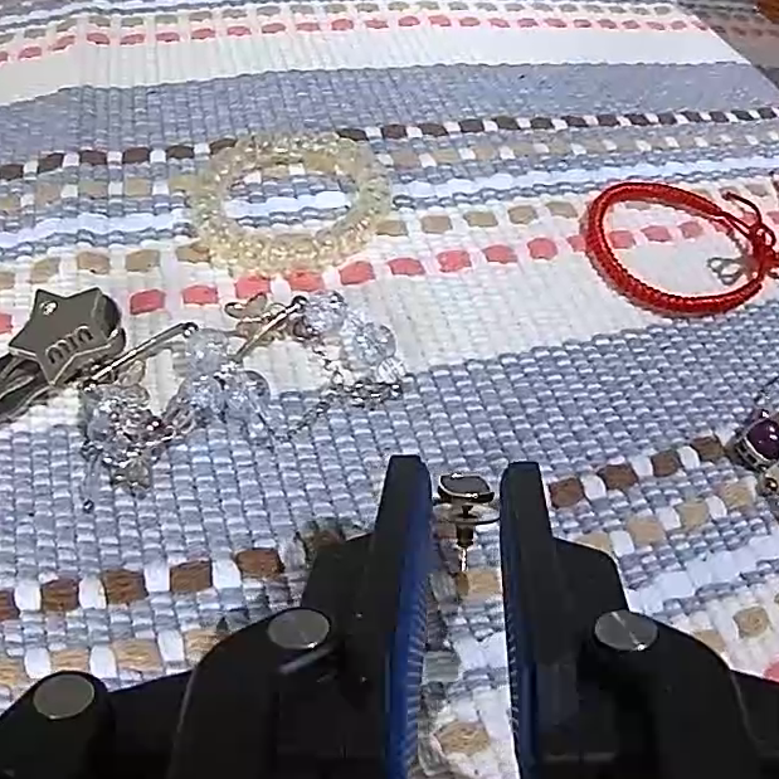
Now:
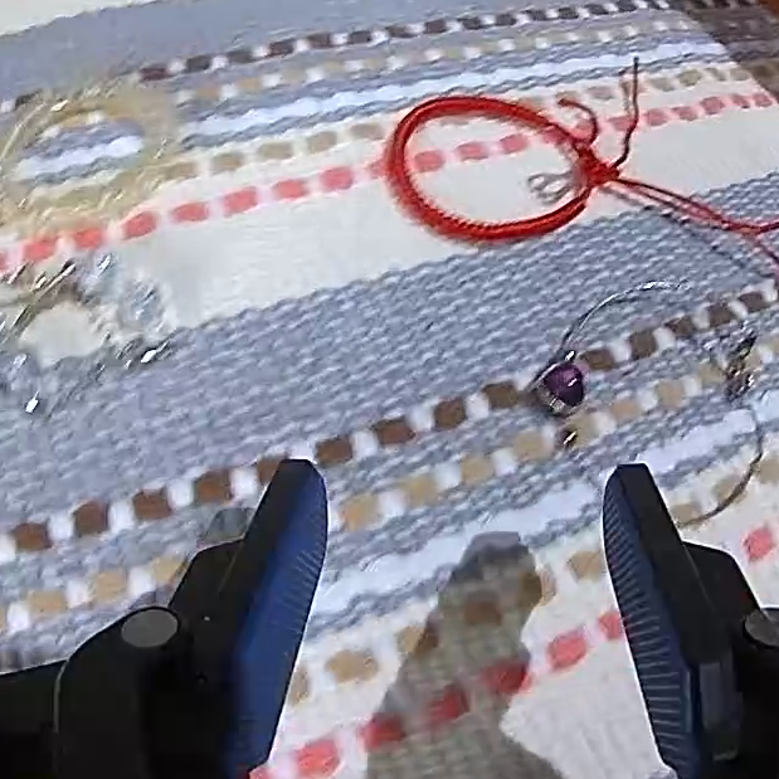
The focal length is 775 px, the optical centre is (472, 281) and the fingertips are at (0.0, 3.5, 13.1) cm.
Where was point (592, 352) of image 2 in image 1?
out of view
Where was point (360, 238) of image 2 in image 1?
[569, 303]
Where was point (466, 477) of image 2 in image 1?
[684, 520]
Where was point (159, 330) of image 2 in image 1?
[387, 372]
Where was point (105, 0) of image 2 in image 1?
[288, 63]
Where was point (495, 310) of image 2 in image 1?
[693, 374]
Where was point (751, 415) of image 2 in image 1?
out of view
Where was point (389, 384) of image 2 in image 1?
[609, 434]
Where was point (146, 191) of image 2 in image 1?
[360, 243]
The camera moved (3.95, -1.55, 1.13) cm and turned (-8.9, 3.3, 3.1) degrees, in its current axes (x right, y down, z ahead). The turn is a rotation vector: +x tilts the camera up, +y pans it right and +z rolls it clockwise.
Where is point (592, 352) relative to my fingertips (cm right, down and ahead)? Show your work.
Same point in image 1: out of view, so can't triangulate
Depth by eye ~ 17.6 cm
Right of the camera = (x - centre x) * depth / focal length = (592 - 472) * 17.6 / 775 = 2.7 cm
Down from the camera = (y - centre y) * depth / focal length = (352 - 281) * 17.6 / 775 = 1.6 cm
Offset = (right, down, depth) - fingertips = (2.7, 1.6, 17.6) - (0.0, 3.5, 13.1) = (2.7, -1.9, 4.5) cm
If I closed now, would that point be between the fingertips? no
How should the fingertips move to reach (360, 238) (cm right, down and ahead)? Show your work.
Same point in image 1: (569, 303)
Lens distortion: small
Without the rotation = (569, 303) rotated by (8.9, -3.3, -3.1) degrees = (522, 178)
Shift in x = 522 - 360 = 162 px
Pixels from centre = 522 - 472 = 50 px
Depth = (focal length * move right - pixels from centre * move ahead) / shift = (775 * 3.95 - 50 * 1.13) / 162 = (3061.25 - 56.5) / 162 = 3004.75 / 162 = 18.5 cm
Right of the camera = (x - centre x) * depth / focal length = (360 - 472) * 18.5 / 775 = -2.7 cm
Down from the camera = (y - centre y) * depth / focal length = (238 - 281) * 18.5 / 775 = -1.0 cm
Offset = (right, down, depth) - fingertips = (-2.7, -1.0, 18.5) - (0.0, 3.5, 13.1) = (-2.7, -4.5, 5.4) cm
If I closed now, would that point be between the fingertips? no
